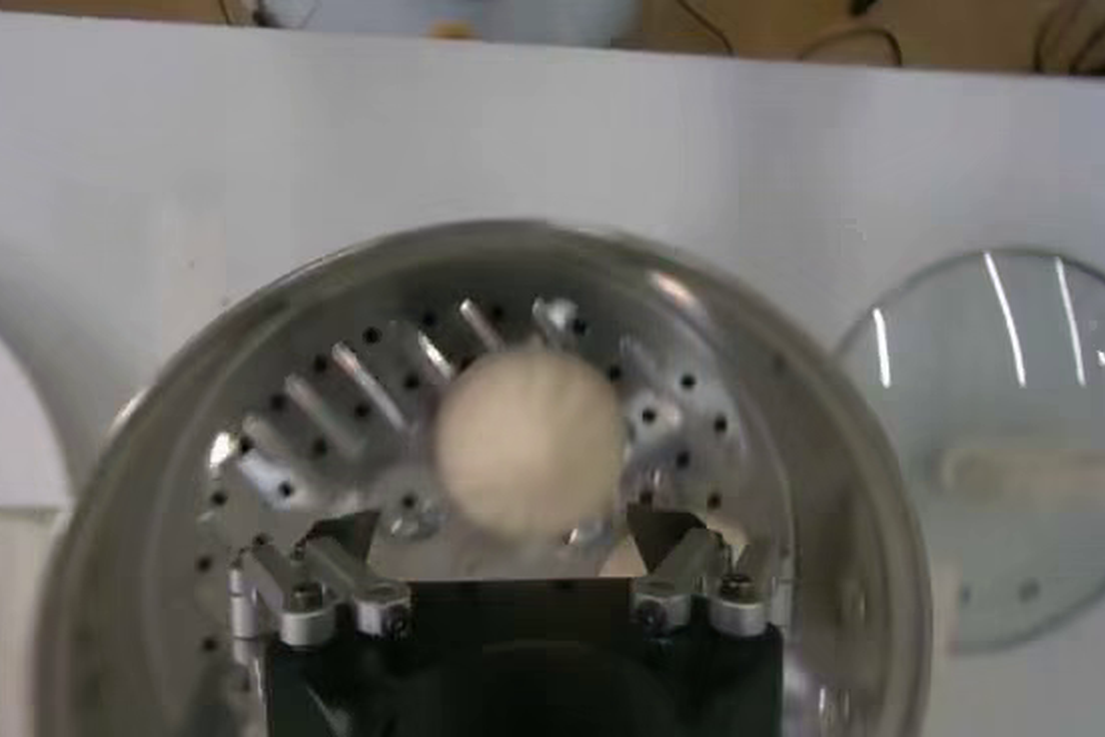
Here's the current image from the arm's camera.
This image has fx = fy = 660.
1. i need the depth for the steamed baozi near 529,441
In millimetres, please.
234
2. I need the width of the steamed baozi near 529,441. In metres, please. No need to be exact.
0.07
